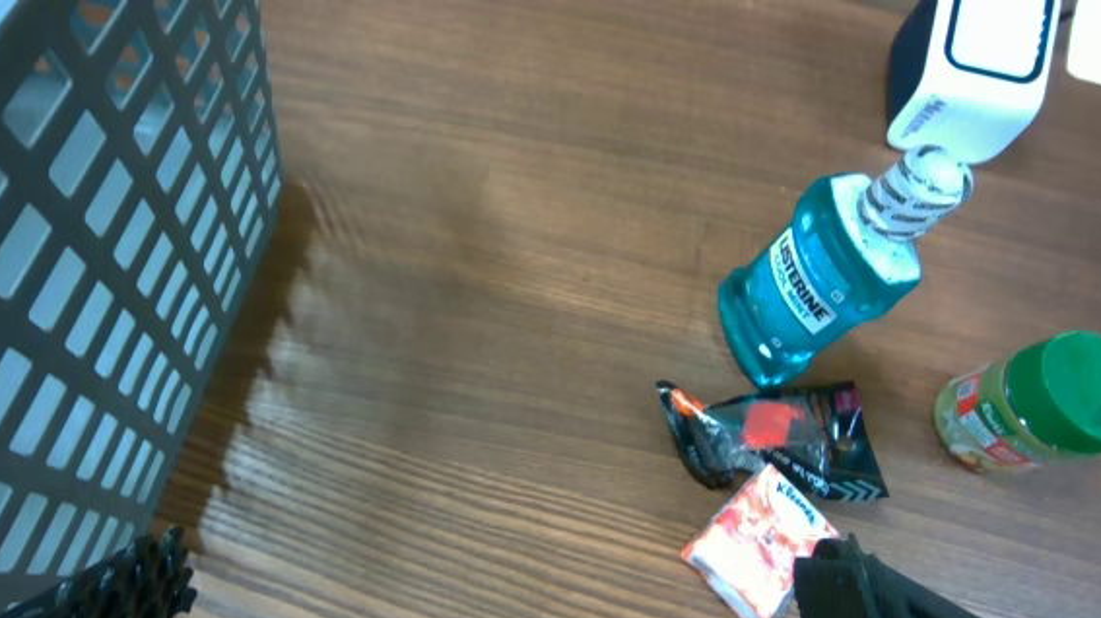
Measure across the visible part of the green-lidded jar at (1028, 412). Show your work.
Physical size ≈ 6.3 cm
Edge pixels: (1016, 355), (1039, 463)
Size in the image = √((1039 - 1016)² + (463 - 355)²) = 110 px
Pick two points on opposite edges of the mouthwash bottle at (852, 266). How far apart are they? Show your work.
Physical size ≈ 6.7 cm
Edge pixels: (796, 210), (892, 306)
Size in the image = √((892 - 796)² + (306 - 210)²) = 136 px
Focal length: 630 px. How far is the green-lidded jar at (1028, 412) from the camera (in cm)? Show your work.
Distance = focal length × physical size / size in the image = 630 × 6.3 / 110 = 36.1 cm
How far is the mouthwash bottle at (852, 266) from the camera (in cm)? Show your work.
Distance = focal length × physical size / size in the image = 630 × 6.7 / 136 = 31.0 cm
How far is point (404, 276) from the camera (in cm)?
42.6
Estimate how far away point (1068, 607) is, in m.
0.373
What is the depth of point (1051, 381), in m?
0.335
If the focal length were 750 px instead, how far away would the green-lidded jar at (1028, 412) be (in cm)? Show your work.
Distance = focal length × physical size / size in the image = 750 × 6.3 / 110 = 43.0 cm
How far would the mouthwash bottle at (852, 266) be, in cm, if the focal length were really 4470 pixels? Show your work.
Distance = focal length × physical size / size in the image = 4470 × 6.7 / 136 = 220.2 cm
